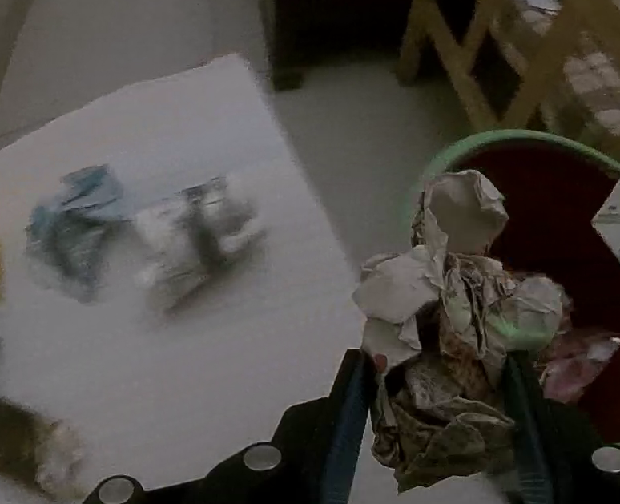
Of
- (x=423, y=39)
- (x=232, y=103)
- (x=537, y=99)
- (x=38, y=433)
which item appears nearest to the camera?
(x=38, y=433)

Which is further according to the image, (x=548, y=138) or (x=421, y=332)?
(x=548, y=138)

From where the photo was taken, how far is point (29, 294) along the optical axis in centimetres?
31.1

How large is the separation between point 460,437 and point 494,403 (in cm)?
1.2

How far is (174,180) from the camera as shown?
1.143 feet

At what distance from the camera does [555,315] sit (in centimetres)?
11.4

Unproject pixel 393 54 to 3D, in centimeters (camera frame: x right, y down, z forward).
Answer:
(17.2, -44.6, 103.8)

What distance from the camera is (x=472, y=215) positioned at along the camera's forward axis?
12.3 centimetres

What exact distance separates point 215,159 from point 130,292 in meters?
0.11

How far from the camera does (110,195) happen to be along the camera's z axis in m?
0.31

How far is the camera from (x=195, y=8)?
1129mm

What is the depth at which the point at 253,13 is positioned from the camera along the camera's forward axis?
1.11m

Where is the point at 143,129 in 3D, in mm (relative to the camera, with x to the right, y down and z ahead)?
(-136, -94, 370)

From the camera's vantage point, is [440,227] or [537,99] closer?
[440,227]

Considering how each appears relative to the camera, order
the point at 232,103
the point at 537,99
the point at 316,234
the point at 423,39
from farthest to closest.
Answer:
the point at 423,39, the point at 537,99, the point at 232,103, the point at 316,234

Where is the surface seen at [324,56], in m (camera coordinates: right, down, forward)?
(0.016, -0.428, 1.031)

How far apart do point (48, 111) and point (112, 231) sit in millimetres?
860

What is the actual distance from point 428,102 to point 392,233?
324 mm

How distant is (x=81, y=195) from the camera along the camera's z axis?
11.95 inches

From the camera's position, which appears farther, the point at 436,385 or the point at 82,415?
the point at 82,415

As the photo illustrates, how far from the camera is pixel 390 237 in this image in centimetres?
83.4

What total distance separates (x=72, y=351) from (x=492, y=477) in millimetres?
273

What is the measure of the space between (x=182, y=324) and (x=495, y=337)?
0.23 metres
